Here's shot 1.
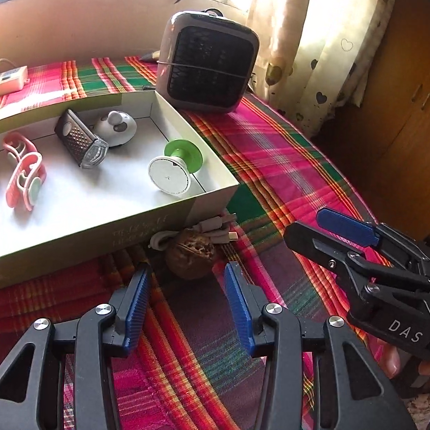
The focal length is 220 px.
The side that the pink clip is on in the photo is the left.
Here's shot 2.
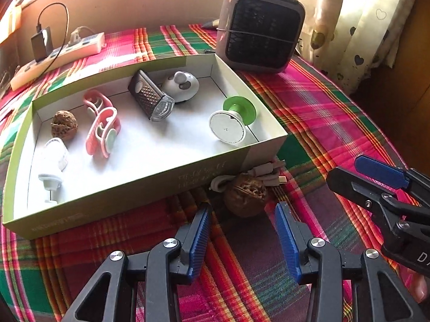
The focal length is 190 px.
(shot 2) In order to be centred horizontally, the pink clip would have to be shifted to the right.
